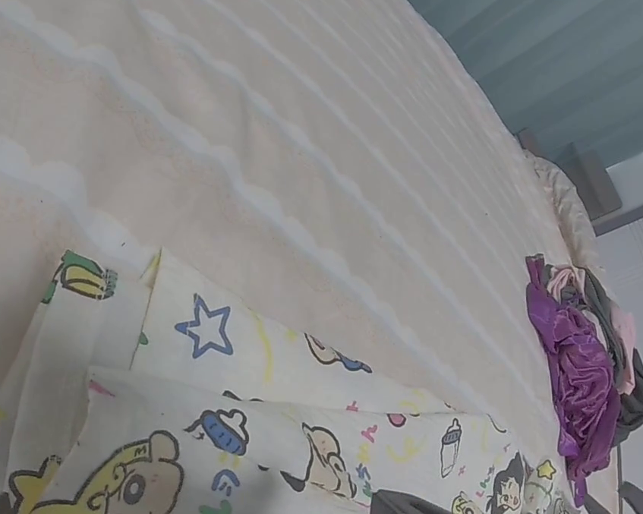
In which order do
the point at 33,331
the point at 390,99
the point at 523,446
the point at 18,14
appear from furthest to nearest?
the point at 390,99 → the point at 523,446 → the point at 18,14 → the point at 33,331

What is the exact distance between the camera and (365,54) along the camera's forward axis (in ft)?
1.599

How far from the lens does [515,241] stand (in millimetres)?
677

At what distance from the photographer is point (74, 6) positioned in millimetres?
175

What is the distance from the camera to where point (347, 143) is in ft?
1.083

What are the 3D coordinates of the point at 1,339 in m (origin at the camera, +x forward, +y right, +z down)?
(0.093, -0.097, 0.024)

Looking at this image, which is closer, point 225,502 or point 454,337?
point 225,502

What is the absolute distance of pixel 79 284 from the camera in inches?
4.44

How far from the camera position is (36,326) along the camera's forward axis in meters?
0.102

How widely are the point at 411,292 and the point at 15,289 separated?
267 millimetres

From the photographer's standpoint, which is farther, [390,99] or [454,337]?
[390,99]

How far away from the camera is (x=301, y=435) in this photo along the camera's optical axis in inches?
6.21

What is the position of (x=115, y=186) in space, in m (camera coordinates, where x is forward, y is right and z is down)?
(0.150, -0.084, -0.032)

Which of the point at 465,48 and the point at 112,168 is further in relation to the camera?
the point at 465,48

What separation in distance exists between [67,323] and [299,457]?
0.340ft

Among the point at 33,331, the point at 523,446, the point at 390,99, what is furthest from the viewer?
the point at 390,99

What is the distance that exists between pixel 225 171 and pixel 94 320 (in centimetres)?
11.3

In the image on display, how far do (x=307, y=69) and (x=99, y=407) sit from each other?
326 mm

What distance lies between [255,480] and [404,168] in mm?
336

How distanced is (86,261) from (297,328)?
0.110 metres

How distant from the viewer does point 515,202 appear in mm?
826

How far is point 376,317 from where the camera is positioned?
25.9cm

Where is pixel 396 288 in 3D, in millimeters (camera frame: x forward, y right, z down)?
(294, 54, 22)
